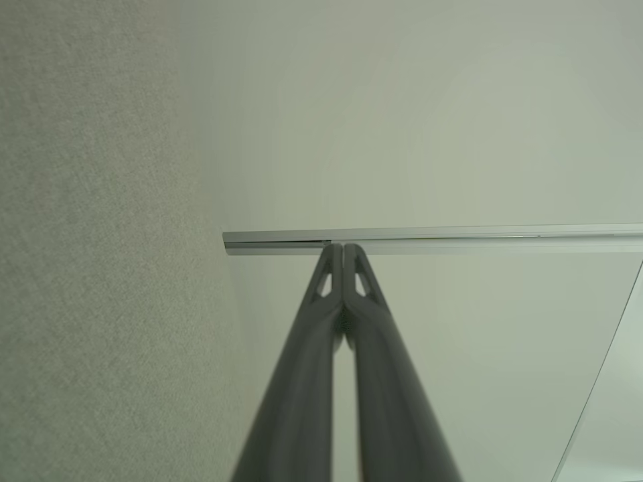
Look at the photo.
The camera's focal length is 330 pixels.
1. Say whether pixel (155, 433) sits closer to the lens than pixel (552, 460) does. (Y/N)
Y
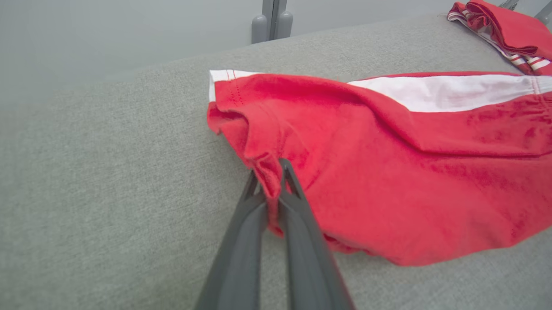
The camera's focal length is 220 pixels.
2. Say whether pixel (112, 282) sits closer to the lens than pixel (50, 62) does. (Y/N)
Y
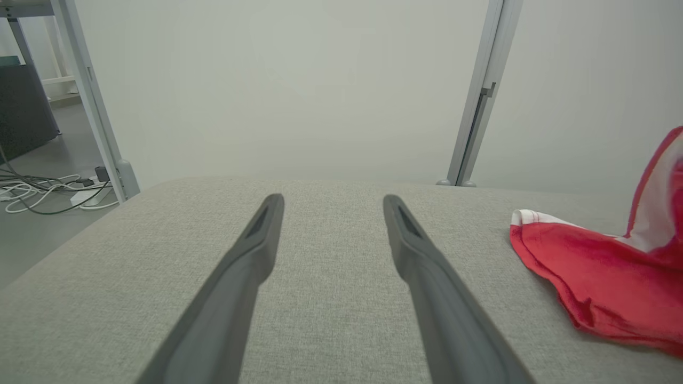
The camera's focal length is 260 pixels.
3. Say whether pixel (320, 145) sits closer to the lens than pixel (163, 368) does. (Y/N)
N
